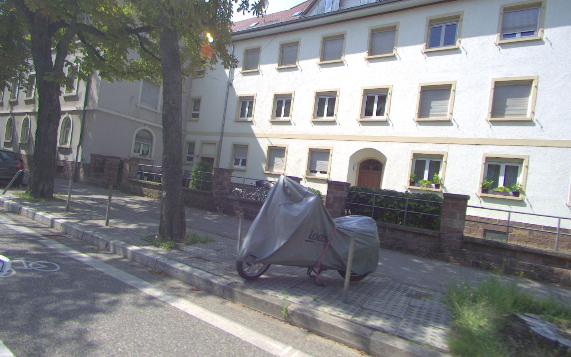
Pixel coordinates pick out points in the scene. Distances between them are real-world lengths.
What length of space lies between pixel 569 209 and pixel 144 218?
46.9ft

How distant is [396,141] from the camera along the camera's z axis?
44.8ft

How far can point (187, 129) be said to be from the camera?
825 inches

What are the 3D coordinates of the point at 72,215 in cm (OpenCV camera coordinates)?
(-539, 69, 739)

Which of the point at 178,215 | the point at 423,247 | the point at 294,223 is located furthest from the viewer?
the point at 423,247

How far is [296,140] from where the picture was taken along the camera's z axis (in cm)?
1641

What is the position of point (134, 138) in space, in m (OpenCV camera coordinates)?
(-9.26, -2.79, 17.84)

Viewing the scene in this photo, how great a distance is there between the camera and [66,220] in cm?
682

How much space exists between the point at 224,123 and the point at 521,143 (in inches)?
610

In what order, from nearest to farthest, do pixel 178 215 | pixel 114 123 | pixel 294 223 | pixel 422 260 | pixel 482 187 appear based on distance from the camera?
pixel 294 223 → pixel 178 215 → pixel 422 260 → pixel 482 187 → pixel 114 123

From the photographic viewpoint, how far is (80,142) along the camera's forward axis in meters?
16.5

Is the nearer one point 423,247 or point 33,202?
point 423,247

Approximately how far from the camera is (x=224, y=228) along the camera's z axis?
25.7ft

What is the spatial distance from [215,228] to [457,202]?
6070mm

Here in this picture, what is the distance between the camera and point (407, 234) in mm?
7616

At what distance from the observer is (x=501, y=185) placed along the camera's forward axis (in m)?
11.7

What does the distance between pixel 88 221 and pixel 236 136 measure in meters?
12.4

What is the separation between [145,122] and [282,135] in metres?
8.77

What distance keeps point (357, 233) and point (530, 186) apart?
10634 millimetres

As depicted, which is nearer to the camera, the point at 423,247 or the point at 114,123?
the point at 423,247

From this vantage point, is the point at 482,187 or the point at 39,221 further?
the point at 482,187

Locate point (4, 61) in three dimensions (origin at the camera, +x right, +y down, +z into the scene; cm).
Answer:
(-1415, -605, 1471)

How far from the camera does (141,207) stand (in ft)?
32.8
